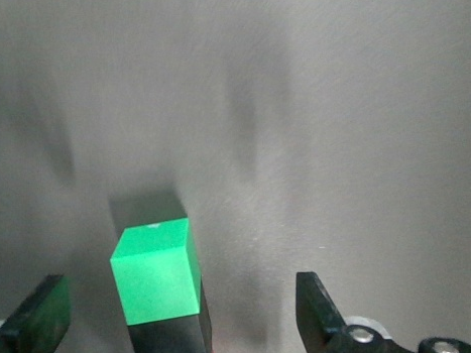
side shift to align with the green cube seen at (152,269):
left by 1.2 cm
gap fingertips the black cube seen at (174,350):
2.4 cm
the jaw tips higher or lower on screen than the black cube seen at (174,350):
higher
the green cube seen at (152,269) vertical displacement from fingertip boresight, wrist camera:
up by 1.4 cm
